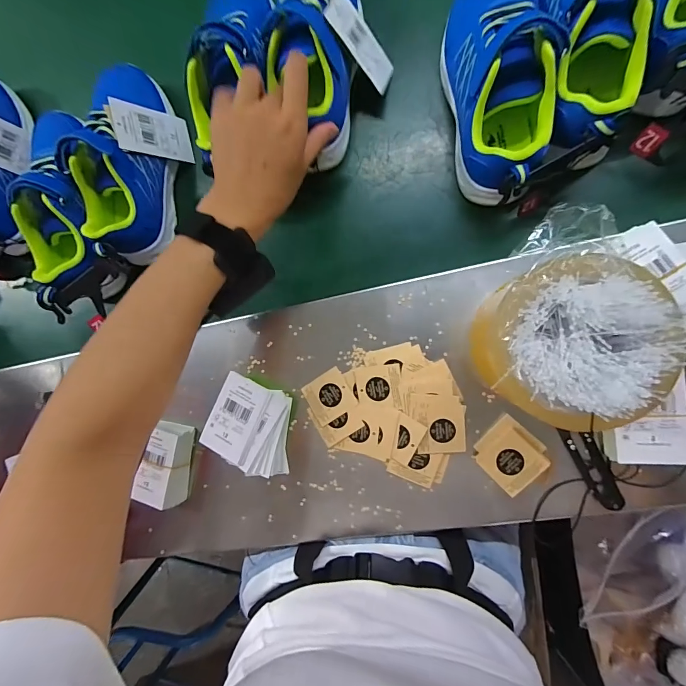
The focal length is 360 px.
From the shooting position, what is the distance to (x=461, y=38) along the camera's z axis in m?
0.31

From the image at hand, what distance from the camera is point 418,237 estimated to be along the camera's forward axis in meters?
0.38

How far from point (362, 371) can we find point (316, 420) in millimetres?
67

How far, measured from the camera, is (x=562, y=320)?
19.9 centimetres

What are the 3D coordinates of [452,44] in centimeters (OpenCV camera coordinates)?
(9.8, -26.8, 32.1)

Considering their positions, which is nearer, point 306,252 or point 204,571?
point 306,252

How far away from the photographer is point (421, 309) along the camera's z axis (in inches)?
13.52

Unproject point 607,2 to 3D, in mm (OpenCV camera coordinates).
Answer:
(207, -267, 279)

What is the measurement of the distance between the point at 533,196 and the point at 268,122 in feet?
0.80

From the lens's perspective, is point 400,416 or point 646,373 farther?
point 400,416

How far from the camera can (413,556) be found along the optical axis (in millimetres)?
342

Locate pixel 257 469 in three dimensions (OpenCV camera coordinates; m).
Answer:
(-0.084, 0.124, 0.350)

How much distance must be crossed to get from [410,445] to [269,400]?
14.1 cm

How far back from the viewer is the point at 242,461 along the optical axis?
1.144ft

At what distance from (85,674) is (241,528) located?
225 mm

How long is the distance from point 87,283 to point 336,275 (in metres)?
0.26

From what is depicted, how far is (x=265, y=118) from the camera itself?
275 millimetres

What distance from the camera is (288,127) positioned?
0.27 metres

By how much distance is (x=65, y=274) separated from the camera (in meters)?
0.36

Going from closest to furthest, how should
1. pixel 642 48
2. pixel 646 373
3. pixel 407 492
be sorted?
pixel 646 373 < pixel 642 48 < pixel 407 492

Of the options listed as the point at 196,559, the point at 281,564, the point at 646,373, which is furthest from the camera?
the point at 196,559

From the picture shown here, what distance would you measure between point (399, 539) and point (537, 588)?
0.880 feet
